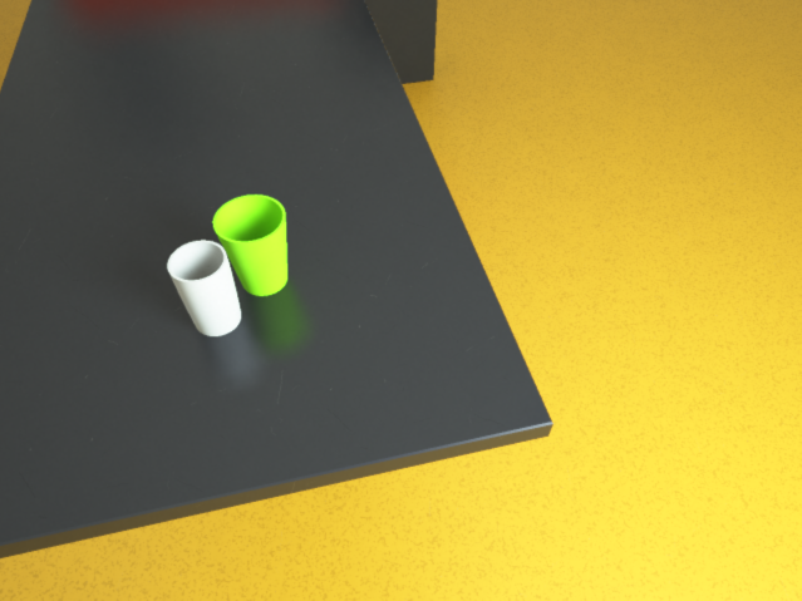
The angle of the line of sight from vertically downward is 40 degrees.
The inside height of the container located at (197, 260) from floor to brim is 0.09 m.
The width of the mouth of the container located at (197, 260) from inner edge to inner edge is 0.05 m.
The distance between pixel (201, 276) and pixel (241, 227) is 0.07 m.
